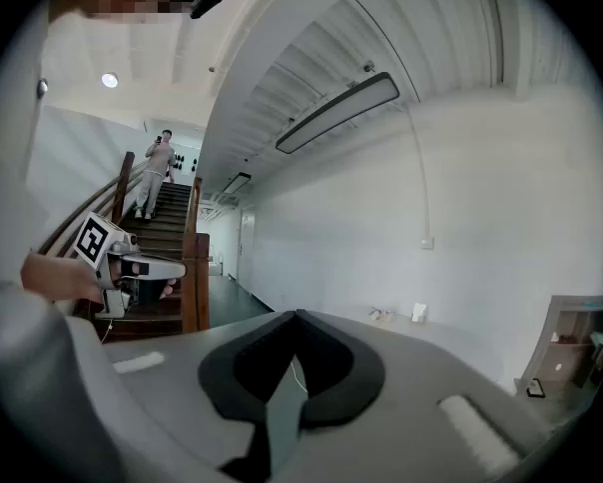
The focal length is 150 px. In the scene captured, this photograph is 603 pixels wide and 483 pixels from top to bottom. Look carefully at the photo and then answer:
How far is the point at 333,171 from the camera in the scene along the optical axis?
1.68 m

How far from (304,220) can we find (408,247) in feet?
4.26

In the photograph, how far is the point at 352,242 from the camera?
146.0cm

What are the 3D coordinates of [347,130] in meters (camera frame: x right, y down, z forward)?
(0.575, -1.338, 1.536)

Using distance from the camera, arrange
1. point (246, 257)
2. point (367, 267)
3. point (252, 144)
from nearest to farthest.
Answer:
point (367, 267)
point (252, 144)
point (246, 257)

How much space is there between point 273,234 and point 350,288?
1.67 metres

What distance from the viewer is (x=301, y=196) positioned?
210.0cm

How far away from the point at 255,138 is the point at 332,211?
4.701 feet

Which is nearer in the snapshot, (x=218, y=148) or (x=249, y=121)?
(x=249, y=121)

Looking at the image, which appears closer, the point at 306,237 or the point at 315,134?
the point at 315,134

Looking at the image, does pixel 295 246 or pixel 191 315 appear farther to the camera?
pixel 295 246

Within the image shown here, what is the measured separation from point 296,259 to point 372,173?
1.44 m

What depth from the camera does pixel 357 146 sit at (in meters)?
1.44

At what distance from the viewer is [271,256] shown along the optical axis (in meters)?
2.64

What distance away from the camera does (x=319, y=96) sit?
106.5cm

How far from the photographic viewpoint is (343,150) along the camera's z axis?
158.0cm

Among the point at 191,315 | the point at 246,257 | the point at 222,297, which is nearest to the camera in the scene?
the point at 191,315

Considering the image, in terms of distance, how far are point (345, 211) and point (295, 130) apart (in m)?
0.94

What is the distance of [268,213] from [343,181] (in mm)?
1691

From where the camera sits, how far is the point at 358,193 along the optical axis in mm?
1432

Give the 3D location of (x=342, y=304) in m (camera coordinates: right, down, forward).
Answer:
(0.430, 0.653, 1.486)

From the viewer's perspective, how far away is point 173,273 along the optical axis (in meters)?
0.19

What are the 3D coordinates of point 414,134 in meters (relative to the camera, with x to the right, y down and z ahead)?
(1.016, -0.932, 0.981)
